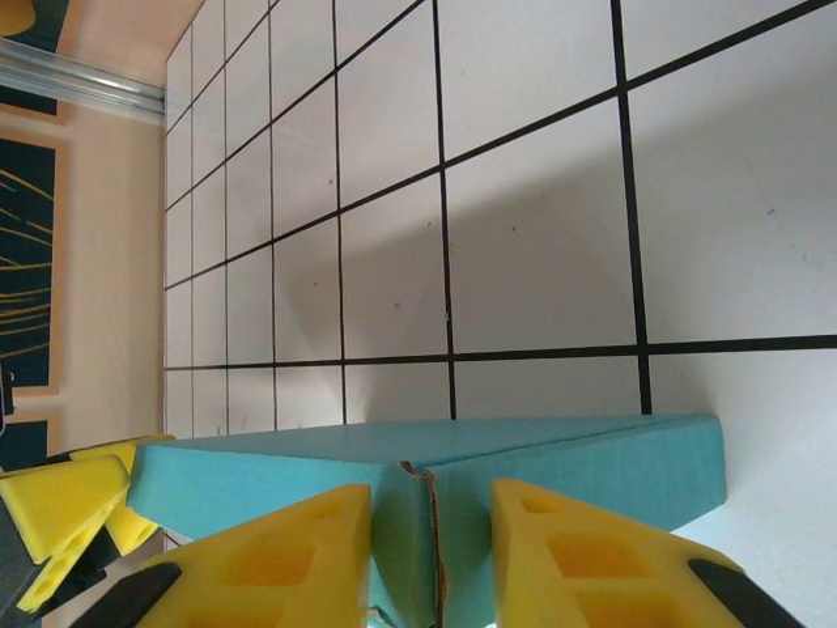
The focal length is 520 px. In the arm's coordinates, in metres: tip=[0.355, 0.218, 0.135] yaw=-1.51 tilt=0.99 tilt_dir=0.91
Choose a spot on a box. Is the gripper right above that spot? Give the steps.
Box: at (577, 458)
Spot straight below the gripper: (429, 510)
Offset right in the picture ~ 0.006 m
Offset up in the picture ~ 0.006 m
Picture right, in the arm's axes = (cos(yaw), sin(yaw)) = (cos(-1.51), sin(-1.51)) = (0.061, -0.998)
Picture up, in the arm's axes = (-sin(yaw), cos(yaw)) = (0.998, 0.061)
Move = offset right * picture right + offset up * picture up = 0.006 * (0.061, -0.998) + 0.006 * (0.998, 0.061) = (0.006, -0.006) m
New position = tip + move = (0.355, 0.218) + (0.006, -0.006) = (0.361, 0.212) m
Distance to move = sqrt(0.006**2 + (-0.006)**2) = 0.008 m
Lined up (within 0.02 m)? 0.008 < 0.02, so yes
